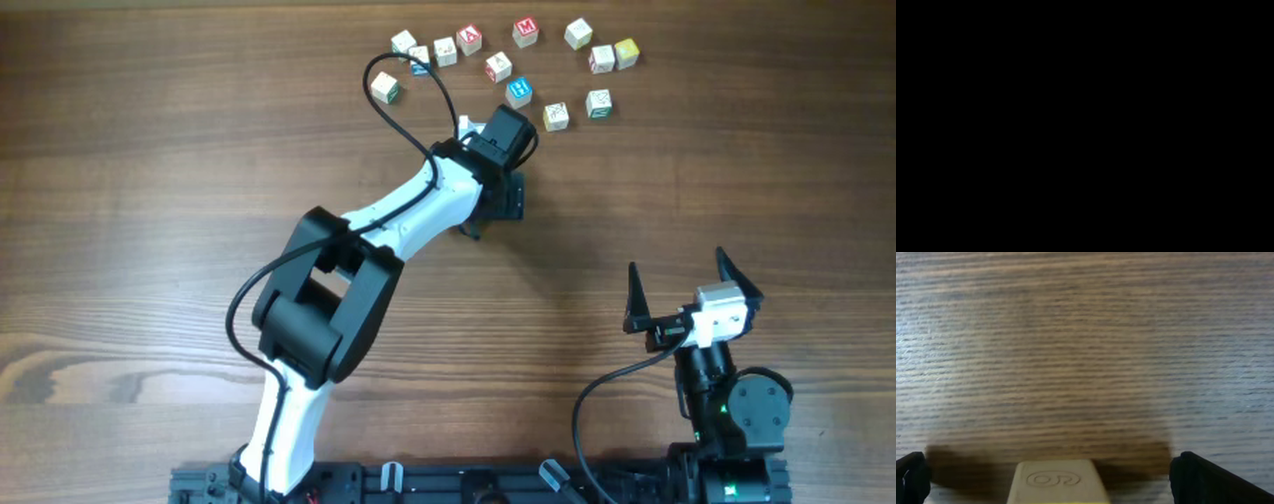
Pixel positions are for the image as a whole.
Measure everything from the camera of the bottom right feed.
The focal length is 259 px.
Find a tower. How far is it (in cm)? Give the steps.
Location: (1057, 487)
Endpoints: (1010, 488), (1104, 488)
Size in the image = 1104 - 1010 = 94 px
Actual size ≈ 2.9 cm
Depth = focal length * actual size / size in the image = 259 * 2.9 / 94 = 8.0 cm
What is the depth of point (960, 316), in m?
0.099
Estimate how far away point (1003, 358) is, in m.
0.100
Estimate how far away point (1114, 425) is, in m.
0.102
